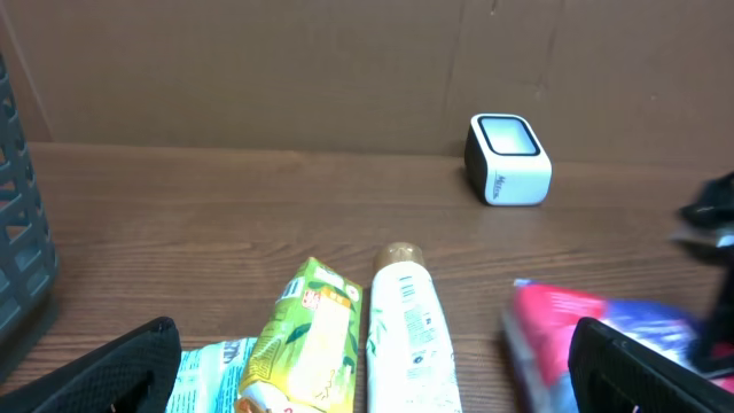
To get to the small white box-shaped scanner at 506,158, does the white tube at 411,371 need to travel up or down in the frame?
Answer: up
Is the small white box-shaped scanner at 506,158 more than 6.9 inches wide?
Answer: no
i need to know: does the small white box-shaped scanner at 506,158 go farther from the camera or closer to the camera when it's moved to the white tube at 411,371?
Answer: closer
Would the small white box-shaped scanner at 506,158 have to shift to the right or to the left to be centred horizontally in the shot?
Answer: left
